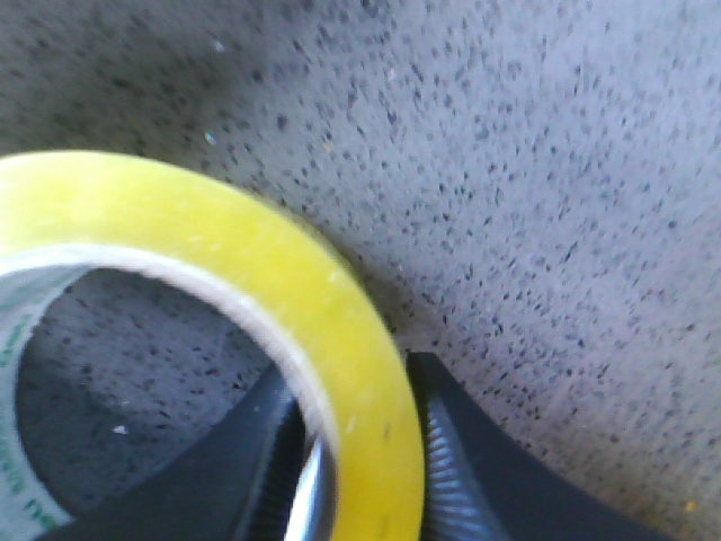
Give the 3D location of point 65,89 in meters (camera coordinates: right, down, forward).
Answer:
(-0.065, -0.038, 0.126)

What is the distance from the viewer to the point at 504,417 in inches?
5.61

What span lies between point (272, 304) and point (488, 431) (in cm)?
3.6

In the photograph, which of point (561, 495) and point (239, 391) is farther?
point (239, 391)

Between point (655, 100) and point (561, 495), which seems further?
point (655, 100)

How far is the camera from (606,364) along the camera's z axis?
0.14m

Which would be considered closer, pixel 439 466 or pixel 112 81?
pixel 439 466

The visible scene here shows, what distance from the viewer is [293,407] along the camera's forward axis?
0.310 ft

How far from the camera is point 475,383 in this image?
0.14m

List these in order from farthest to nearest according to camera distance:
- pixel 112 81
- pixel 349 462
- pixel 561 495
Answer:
pixel 112 81
pixel 349 462
pixel 561 495

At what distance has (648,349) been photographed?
0.481ft

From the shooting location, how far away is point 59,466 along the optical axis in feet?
0.42

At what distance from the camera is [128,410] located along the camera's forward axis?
129mm

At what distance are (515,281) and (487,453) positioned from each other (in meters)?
0.07

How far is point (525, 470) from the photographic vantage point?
2.71 inches

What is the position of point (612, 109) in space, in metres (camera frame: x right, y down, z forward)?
(0.065, -0.037, 0.142)

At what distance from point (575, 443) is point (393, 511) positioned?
7.9 cm

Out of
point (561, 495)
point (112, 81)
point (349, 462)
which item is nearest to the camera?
point (561, 495)

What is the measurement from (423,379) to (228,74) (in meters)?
0.08

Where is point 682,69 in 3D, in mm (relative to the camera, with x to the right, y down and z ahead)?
(83, -48, 143)

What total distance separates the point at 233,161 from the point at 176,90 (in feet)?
0.07

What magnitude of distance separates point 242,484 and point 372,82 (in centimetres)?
9.7

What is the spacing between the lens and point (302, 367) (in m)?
0.08
